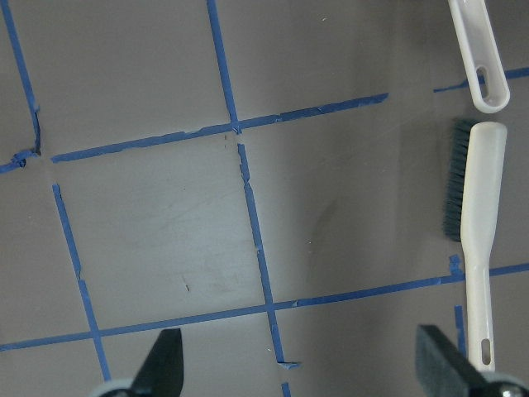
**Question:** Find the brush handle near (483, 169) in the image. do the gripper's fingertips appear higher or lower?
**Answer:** lower

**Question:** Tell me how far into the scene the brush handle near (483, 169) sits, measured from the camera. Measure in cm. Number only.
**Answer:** 41.0

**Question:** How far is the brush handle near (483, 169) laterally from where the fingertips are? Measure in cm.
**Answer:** right: 21.8

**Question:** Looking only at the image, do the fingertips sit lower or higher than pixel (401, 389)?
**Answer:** higher

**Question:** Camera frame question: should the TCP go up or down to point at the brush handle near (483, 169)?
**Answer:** up

